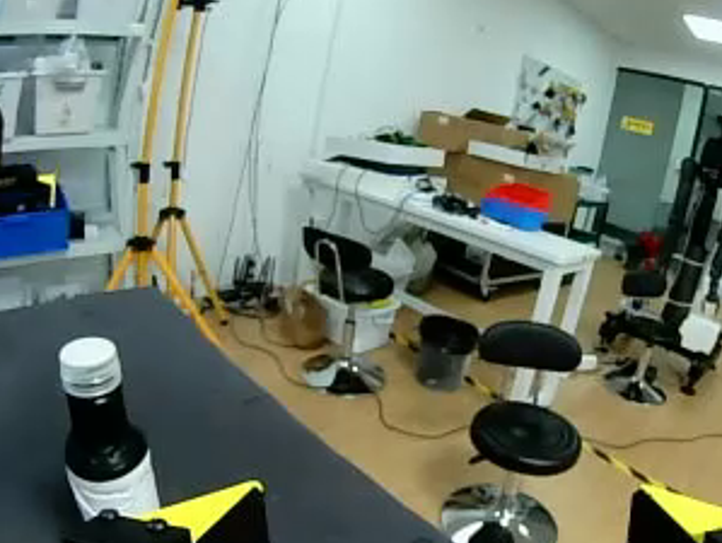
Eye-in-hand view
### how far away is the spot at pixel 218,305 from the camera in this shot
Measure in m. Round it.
2.5 m.

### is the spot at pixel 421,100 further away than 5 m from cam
No.

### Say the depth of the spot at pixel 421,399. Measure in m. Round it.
2.0 m.

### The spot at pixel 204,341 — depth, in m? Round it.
0.7 m.

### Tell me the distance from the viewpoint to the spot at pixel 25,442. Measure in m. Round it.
0.5 m.

